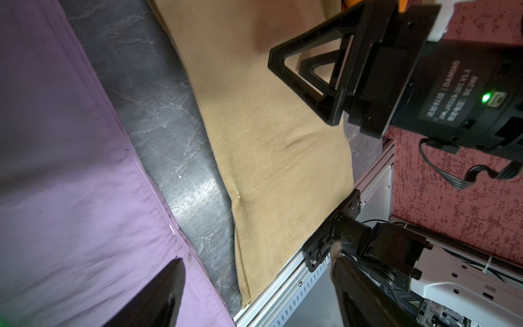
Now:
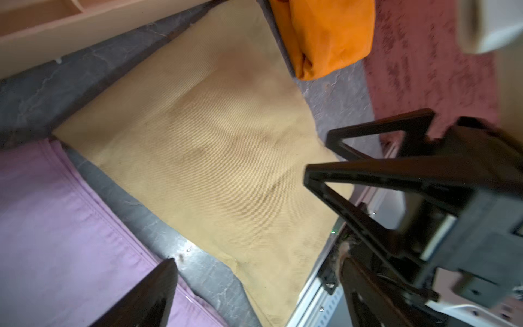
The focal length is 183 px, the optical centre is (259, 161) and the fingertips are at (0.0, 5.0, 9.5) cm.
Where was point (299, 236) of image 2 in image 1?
[298, 207]
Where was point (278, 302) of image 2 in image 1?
[263, 263]
